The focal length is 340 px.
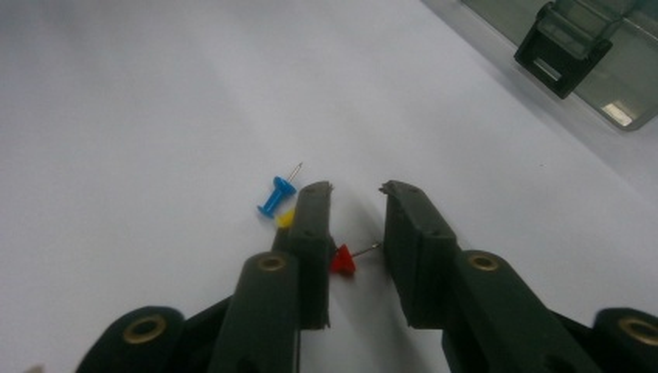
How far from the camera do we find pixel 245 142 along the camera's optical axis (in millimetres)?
131

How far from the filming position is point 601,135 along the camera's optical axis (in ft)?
0.426

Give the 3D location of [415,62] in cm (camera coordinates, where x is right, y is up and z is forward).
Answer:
(3.8, 5.5, 14.9)

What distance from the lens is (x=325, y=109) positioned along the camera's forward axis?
13.8cm

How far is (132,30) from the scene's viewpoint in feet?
0.529

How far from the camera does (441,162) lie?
0.126 meters

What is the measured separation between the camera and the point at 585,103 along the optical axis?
5.32 inches

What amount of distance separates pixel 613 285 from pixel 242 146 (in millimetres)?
133

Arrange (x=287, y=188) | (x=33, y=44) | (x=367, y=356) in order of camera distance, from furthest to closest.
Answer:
(x=33, y=44) > (x=287, y=188) > (x=367, y=356)

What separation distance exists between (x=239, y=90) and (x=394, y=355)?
11.5 cm

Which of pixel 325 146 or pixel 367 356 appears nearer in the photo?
pixel 367 356

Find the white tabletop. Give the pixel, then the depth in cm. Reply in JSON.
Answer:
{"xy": [140, 94], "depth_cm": 14.3}

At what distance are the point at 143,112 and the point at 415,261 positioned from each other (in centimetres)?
12.5

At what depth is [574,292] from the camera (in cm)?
10.4

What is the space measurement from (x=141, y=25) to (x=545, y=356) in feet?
0.643

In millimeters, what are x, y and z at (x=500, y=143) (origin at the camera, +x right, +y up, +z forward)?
(66, 16, 129)

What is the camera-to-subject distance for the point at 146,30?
161mm

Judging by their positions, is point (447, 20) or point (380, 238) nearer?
point (380, 238)
